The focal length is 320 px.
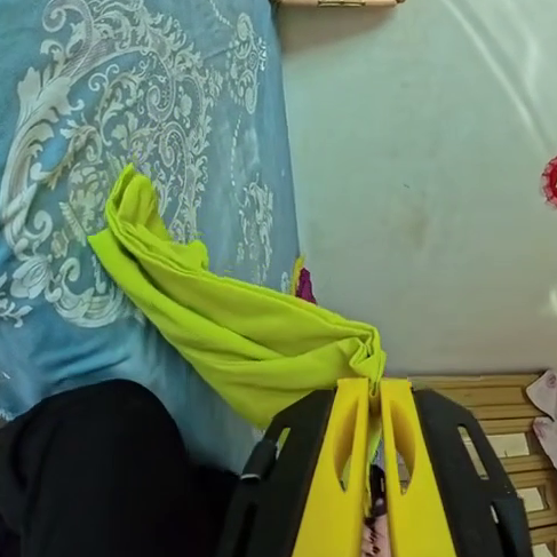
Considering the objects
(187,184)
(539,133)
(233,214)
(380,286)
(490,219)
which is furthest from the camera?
(380,286)

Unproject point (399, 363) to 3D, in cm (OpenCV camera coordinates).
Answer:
(128.5, 87.0, 316.8)

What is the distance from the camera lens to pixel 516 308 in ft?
7.73

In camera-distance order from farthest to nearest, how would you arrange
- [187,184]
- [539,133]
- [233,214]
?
[539,133] → [233,214] → [187,184]

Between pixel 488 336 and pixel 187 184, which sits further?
pixel 488 336

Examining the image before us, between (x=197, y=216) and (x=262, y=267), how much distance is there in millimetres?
629

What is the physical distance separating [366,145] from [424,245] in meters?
0.85

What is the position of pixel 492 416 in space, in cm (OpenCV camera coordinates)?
(223.2, 135.6, 261.1)

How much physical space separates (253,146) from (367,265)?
143.4cm

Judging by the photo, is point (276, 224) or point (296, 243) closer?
point (276, 224)

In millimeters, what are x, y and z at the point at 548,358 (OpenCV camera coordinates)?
(2964, 692, 2629)

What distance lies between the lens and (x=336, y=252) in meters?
2.38

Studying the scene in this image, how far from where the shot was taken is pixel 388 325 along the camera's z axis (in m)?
2.81

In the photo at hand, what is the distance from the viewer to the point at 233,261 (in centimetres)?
112.8

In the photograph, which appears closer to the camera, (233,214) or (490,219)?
(233,214)

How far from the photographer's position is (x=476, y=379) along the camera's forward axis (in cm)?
299.1

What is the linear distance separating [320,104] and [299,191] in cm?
56.9

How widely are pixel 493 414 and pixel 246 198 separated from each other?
3.20 meters

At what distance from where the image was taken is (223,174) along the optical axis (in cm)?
104.4

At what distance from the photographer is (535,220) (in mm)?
1816

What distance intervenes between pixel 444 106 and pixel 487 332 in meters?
2.14

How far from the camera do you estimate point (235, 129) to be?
110.8 cm

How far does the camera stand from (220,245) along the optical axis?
1.02 m
